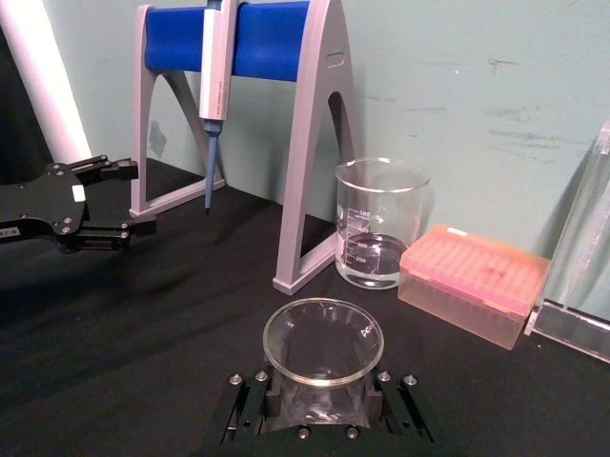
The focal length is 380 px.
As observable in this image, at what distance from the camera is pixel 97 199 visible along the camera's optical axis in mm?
605

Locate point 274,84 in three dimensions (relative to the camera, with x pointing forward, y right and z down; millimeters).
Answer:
(509, -38, -197)

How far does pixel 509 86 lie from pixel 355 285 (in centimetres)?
23.9

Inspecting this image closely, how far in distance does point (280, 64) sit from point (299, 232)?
16.2cm

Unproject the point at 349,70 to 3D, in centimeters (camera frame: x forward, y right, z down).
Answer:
(35.8, 4.5, -15.1)

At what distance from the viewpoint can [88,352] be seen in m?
0.328

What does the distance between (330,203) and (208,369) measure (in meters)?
0.287

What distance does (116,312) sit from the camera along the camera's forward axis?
0.373 m

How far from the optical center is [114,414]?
0.276 meters

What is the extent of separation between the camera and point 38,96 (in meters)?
0.883

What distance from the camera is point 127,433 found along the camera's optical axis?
0.264m

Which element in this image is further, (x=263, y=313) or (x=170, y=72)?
(x=170, y=72)

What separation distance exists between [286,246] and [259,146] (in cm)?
24.1

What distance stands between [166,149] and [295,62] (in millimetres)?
487

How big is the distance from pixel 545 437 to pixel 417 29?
35.7 cm

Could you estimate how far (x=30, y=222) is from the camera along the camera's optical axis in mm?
295

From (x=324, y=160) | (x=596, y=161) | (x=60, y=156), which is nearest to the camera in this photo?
(x=596, y=161)

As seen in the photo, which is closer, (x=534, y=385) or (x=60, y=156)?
(x=534, y=385)

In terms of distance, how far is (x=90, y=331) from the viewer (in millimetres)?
350

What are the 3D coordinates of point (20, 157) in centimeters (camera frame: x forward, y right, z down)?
(88.1, -66.9, -16.9)

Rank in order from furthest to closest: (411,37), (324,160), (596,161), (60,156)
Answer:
(60,156), (324,160), (411,37), (596,161)

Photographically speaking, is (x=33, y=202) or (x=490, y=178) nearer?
(x=33, y=202)

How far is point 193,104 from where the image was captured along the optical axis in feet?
1.834
